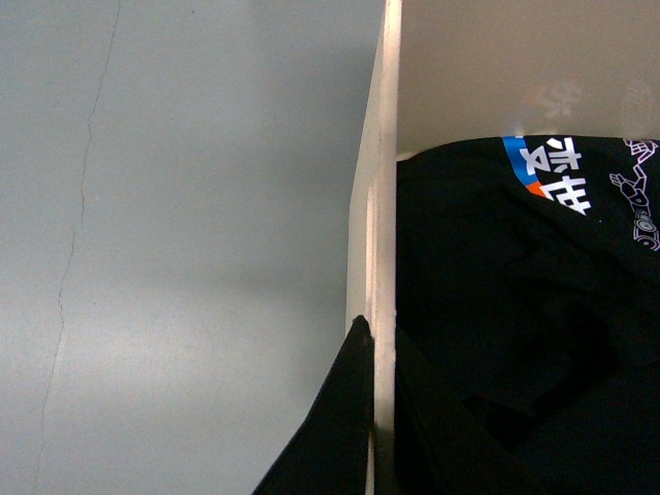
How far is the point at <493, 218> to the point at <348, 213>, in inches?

4 inches.

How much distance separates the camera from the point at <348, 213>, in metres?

0.27 metres.

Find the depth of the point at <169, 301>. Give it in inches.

10 inches.

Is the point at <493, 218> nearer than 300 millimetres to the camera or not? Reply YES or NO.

YES.

